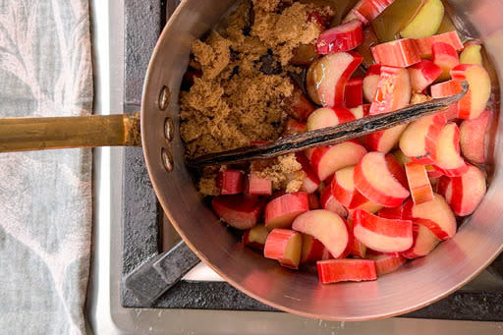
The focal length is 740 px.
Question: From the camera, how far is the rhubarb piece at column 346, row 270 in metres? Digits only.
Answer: 0.346

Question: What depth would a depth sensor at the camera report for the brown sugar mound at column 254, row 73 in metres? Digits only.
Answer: 0.353

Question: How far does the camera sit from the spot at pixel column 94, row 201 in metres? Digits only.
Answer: 0.384

